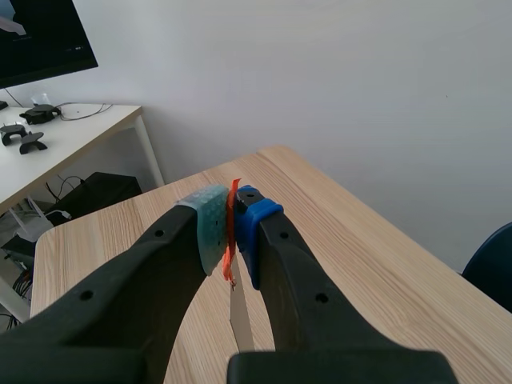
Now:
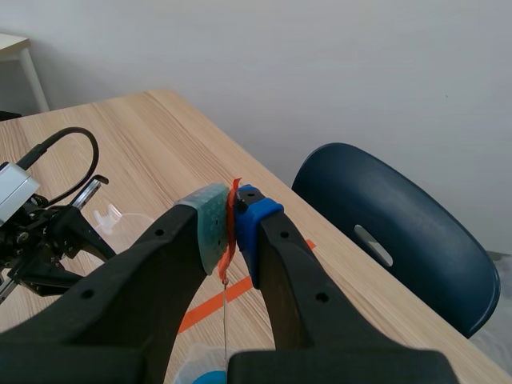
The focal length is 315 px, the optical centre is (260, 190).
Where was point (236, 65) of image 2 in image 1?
[351, 107]
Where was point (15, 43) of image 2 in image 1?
[131, 113]
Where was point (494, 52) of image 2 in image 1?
out of view
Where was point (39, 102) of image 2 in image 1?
[150, 163]
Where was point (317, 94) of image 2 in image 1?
[459, 131]
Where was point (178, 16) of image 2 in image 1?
[284, 63]
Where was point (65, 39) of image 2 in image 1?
[172, 103]
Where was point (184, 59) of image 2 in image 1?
[291, 108]
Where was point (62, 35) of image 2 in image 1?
[169, 99]
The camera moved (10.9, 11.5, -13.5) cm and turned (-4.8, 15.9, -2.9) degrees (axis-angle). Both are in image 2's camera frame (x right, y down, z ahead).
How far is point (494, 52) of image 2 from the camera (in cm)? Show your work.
In image 1: out of view, so can't triangulate
Estimated depth ≈ 87.3 cm
